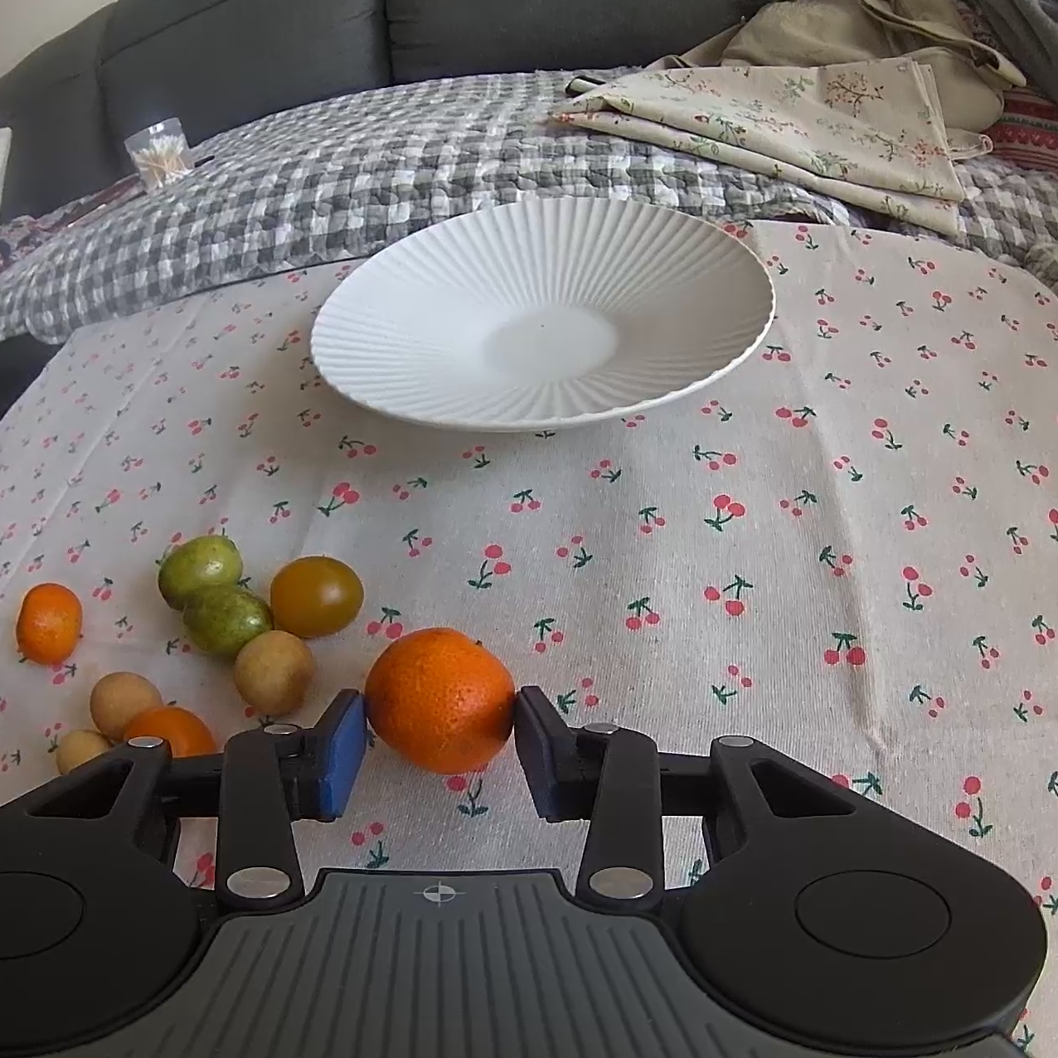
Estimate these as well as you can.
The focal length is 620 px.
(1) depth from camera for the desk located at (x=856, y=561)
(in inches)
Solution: 7.1 inches
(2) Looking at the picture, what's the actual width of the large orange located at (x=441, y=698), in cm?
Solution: 3.5 centimetres
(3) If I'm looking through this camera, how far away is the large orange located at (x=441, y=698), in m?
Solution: 0.127 metres
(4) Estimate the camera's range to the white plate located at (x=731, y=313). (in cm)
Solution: 23.3 centimetres
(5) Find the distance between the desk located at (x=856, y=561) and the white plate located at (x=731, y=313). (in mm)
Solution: 121 millimetres
